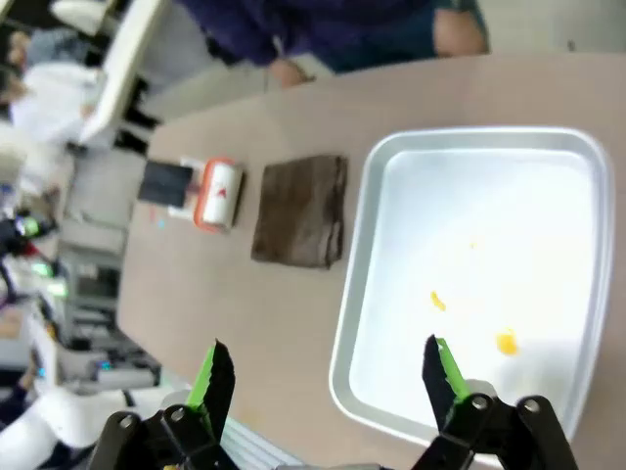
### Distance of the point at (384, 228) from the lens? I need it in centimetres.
Close to 44.4 centimetres.

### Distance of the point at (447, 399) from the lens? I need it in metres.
The point at (447, 399) sits about 0.101 metres away.

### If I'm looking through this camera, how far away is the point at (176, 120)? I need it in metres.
Roughly 0.864 metres.

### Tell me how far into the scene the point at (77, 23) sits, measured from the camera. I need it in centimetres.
360.6 centimetres from the camera.

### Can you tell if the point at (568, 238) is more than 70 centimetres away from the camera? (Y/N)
N

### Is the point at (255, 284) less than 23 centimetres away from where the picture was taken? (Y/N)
N

